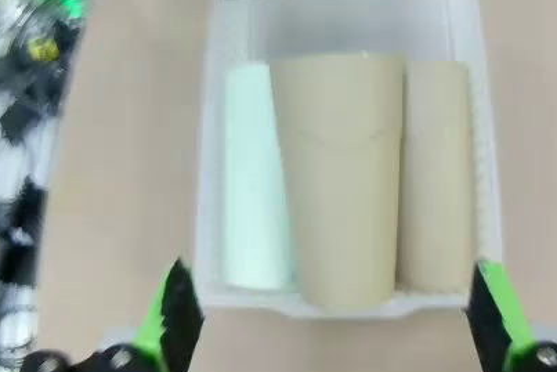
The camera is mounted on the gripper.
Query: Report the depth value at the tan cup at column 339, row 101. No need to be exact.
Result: Approx. 0.28 m.
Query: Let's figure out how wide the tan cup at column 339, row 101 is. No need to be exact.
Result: Approx. 0.07 m.
